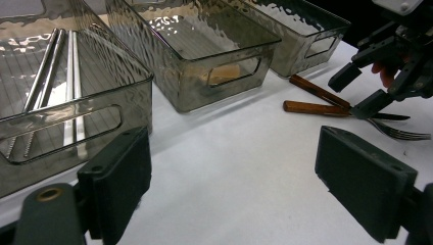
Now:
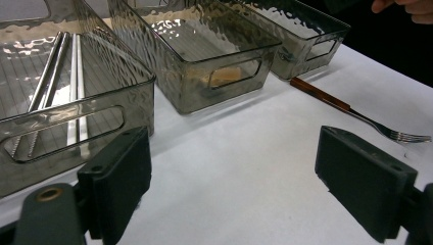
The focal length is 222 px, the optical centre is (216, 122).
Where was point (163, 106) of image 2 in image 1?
[162, 105]
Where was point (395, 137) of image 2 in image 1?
[395, 135]
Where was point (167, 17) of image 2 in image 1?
[165, 14]
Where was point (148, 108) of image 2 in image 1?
[146, 107]
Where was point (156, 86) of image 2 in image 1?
[154, 84]
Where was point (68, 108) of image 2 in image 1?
[65, 108]
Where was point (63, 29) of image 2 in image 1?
[59, 25]
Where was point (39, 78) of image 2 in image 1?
[35, 76]
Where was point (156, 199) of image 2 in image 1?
[155, 199]
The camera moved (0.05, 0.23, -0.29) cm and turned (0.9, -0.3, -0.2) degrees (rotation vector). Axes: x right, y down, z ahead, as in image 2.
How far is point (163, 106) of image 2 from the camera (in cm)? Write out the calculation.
Match in image 1: (162, 105)
Lens distortion: small
Without the rotation = (162, 105) rotated by (-0.9, 0.3, 0.2) degrees = (163, 108)
Shift in y = 108 - 106 = 2 px, too small to triangulate
Estimated depth ~ 28.3 cm
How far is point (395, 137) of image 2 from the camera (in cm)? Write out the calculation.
Match in image 1: (395, 135)
Lens distortion: small
Without the rotation = (395, 135) rotated by (-0.9, 0.3, 0.2) degrees = (397, 139)
Shift in x = 397 - 395 = 2 px, too small to triangulate
Estimated depth ~ 31.4 cm
